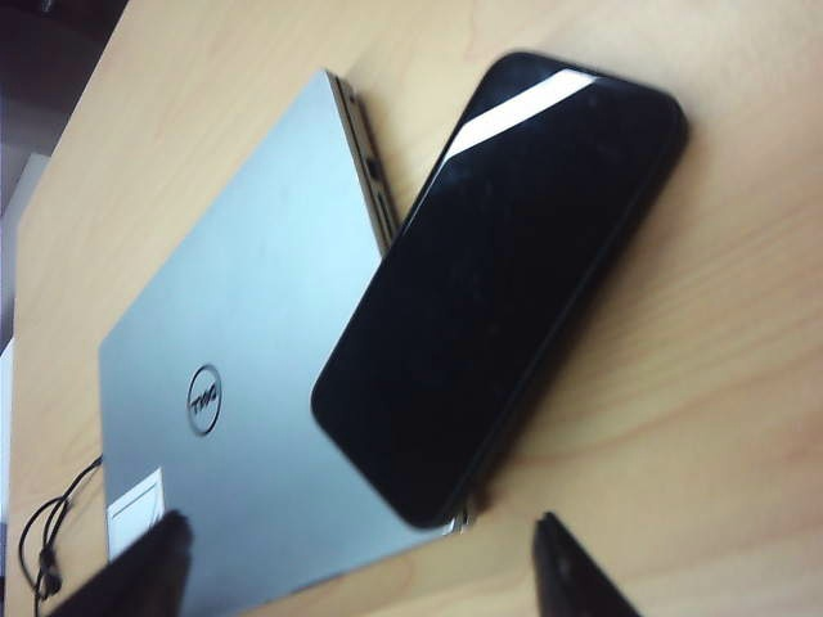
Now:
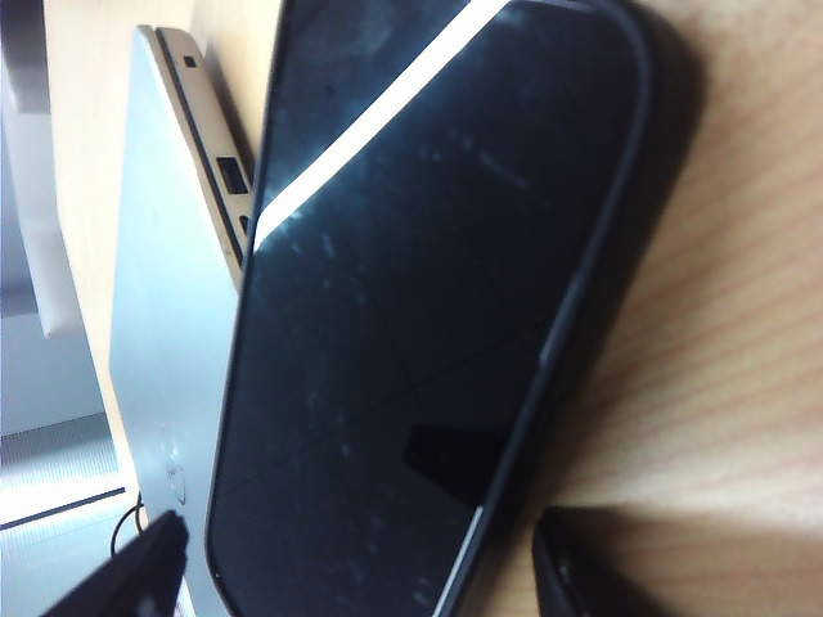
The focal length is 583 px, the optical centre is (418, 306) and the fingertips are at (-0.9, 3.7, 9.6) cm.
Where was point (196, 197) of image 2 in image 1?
[354, 175]
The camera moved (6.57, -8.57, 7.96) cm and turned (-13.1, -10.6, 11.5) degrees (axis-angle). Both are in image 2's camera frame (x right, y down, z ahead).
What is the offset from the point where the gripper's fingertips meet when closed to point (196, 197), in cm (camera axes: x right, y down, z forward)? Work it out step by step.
In image 1: (354, 175)
Lens distortion: small
Corrected for the turn = (354, 175) rotated by (13.1, 10.6, -11.5) degrees = (420, 33)
Shift in x = 420 − 196 = 224 px
Pixels from centre = 420 − 418 = 2 px
Depth = (focal length × move right − pixels from centre × move ahead) ÷ shift = (583 × 6.57 − 2 × 7.96) ÷ 224 = (3830.31 − 15.92) ÷ 224 = 3814.39 ÷ 224 = 17.0 cm
Right of the camera = (x − centre x) × depth ÷ focal length = (196 − 418) × 17.0 ÷ 583 = -6.5 cm
Down from the camera = (y − centre y) × depth ÷ focal length = (197 − 306) × 17.0 ÷ 583 = -3.2 cm
Offset = (right, down, depth) − fingertips = (-6.5, -3.2, 17.0) − (-0.9, 3.7, 9.6) = (-5.6, -6.9, 7.4) cm
Would the fingertips close on that exact spot? no
